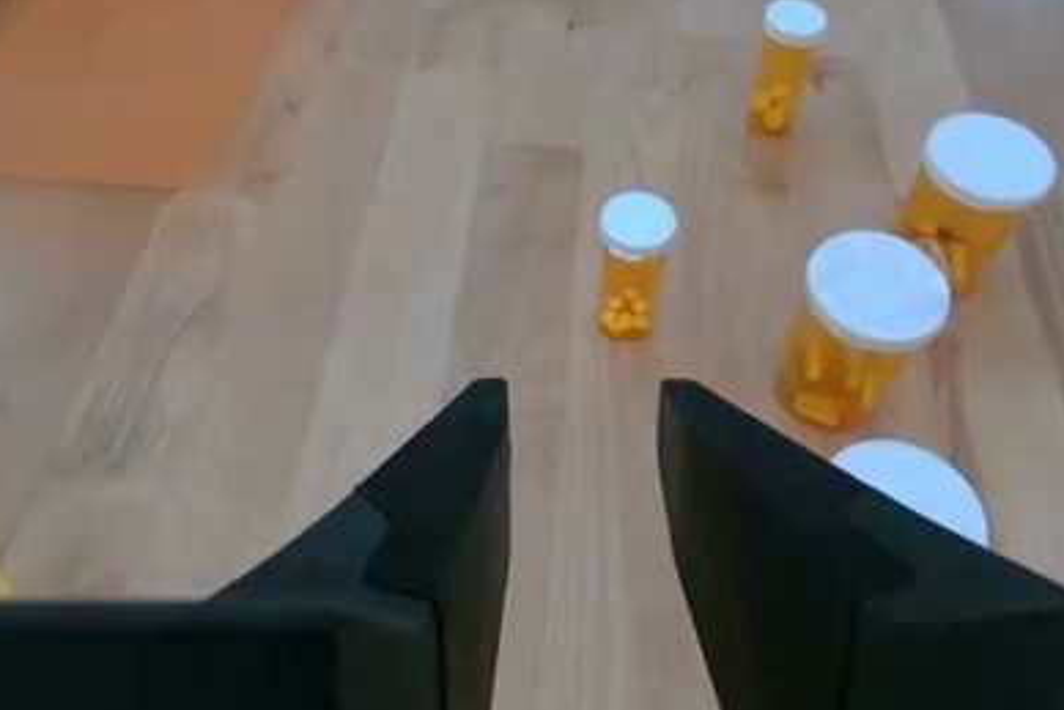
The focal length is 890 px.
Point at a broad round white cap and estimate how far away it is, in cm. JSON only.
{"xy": [873, 278], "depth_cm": 28.6}
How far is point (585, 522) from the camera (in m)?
0.307
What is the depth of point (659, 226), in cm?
30.9
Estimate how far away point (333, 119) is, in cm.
43.6
